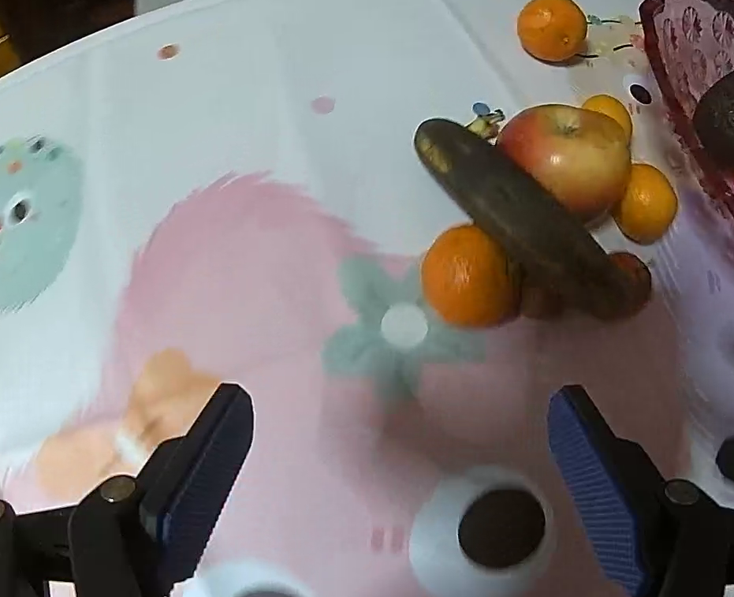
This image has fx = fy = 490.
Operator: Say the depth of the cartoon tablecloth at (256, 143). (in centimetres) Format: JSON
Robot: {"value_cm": 24.5}
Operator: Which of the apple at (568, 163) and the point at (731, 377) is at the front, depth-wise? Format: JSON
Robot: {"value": "apple at (568, 163)"}
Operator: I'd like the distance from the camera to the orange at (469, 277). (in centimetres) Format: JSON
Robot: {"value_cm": 19.1}
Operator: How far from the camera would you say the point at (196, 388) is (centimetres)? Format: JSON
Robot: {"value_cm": 20.7}
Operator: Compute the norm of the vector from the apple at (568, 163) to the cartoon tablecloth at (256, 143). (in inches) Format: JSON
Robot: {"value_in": 6.2}
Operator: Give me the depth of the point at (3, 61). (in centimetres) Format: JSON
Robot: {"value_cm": 84.8}
